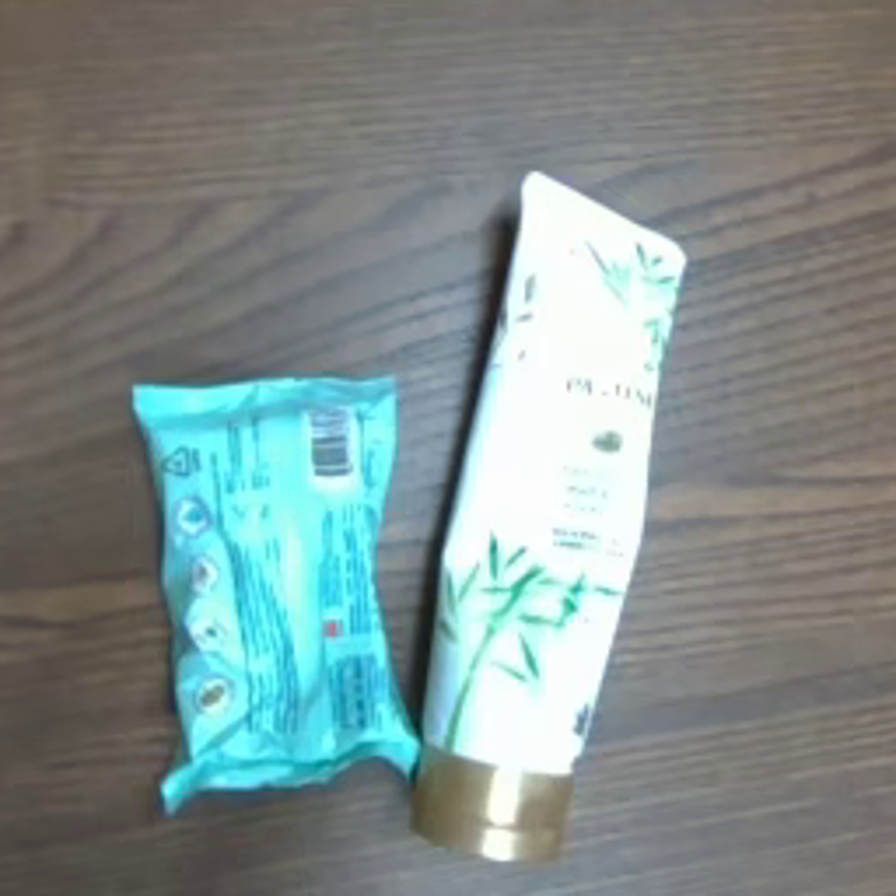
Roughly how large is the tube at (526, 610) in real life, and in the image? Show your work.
Actual span ≈ 20.3 cm
Endpoints: (474, 851), (613, 215)
Apparent span = sqrt((613 - 474)^2 + (851 - 215)^2) = 651 px
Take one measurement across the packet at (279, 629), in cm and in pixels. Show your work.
Actual span ≈ 12.7 cm
Endpoints: (263, 381), (290, 786)
Apparent span = sqrt((290 - 263)^2 + (786 - 381)^2) = 406 px
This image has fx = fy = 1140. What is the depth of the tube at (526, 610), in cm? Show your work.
Depth = focal length * actual span / apparent span = 1140 * 20.3 / 651 = 35.5 cm
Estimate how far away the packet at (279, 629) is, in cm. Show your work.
Depth = focal length * actual span / apparent span = 1140 * 12.7 / 406 = 35.7 cm
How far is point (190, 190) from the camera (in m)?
0.40
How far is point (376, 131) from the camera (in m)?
0.41
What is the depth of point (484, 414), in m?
0.37
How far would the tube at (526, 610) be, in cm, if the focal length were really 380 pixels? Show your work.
Depth = focal length * actual span / apparent span = 380 * 20.3 / 651 = 11.8 cm
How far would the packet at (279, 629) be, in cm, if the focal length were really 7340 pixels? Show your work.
Depth = focal length * actual span / apparent span = 7340 * 12.7 / 406 = 229.6 cm
